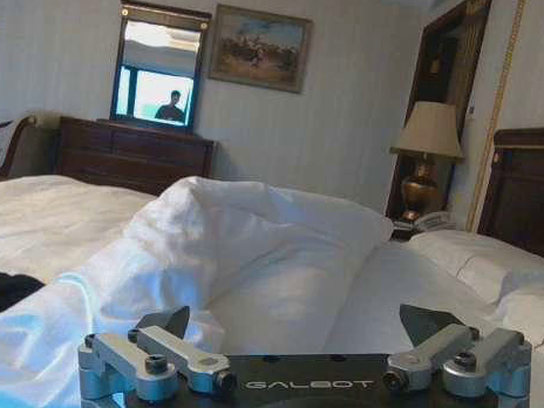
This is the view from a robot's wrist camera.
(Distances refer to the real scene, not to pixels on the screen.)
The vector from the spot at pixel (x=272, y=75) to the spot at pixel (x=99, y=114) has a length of 4.9 ft.
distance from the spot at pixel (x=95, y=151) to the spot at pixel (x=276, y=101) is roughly 5.0 ft
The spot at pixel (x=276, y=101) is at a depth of 13.0 ft.
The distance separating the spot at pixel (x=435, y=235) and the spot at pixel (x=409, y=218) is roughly 2.5 ft.
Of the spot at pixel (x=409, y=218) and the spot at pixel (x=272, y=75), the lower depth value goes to the spot at pixel (x=409, y=218).
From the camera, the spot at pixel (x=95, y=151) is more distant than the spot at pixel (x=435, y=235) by 4.8 ft.
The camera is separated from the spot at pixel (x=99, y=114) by 12.9 ft.
